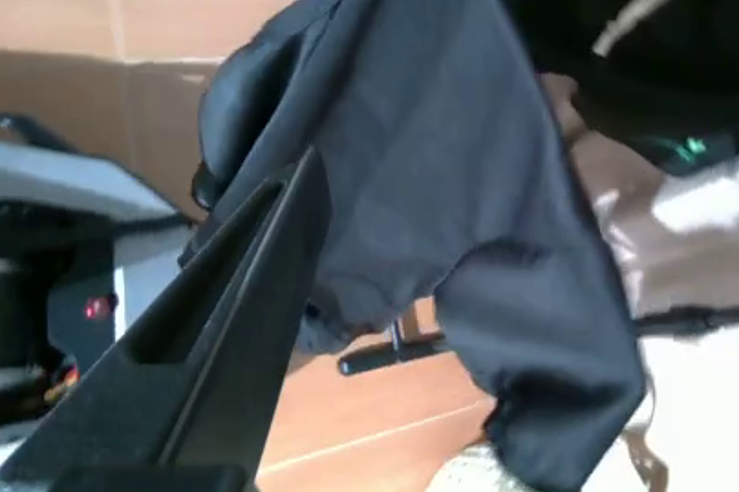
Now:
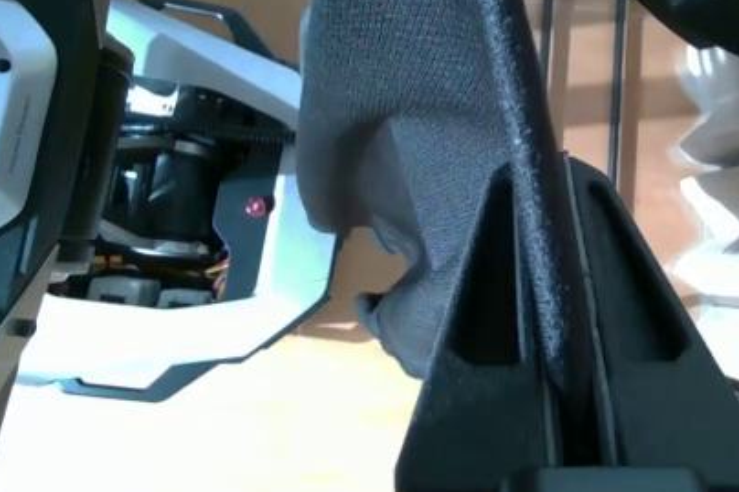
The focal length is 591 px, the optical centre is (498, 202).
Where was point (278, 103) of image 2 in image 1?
[97, 196]
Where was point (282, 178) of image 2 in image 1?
[120, 271]
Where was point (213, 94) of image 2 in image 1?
[15, 204]
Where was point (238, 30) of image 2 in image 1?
[32, 132]
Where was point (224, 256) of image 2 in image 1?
[65, 373]
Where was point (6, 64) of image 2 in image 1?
out of view
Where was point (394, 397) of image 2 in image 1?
[286, 465]
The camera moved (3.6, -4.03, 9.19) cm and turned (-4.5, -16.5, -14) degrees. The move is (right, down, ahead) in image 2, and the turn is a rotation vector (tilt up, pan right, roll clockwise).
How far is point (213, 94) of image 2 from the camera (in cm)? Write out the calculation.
In image 1: (15, 204)
Lens distortion: small
With the camera's turn undone = (15, 204) rotated by (4.5, 16.5, 14) degrees = (262, 80)
Shift in x = 262 - 213 = 49 px
Pixels from centre = 262 - 498 = -236 px
Depth = (focal length * move right - pixels from centre * move ahead) / shift = (591 * 3.6 - (-236) * 9.19) / 49 = (2127.6 - (-2168.84)) / 49 = 4296.44 / 49 = 87.7 cm
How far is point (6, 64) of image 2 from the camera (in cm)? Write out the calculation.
In image 1: out of view, so can't triangulate
Estimated depth ~ 31.9 cm
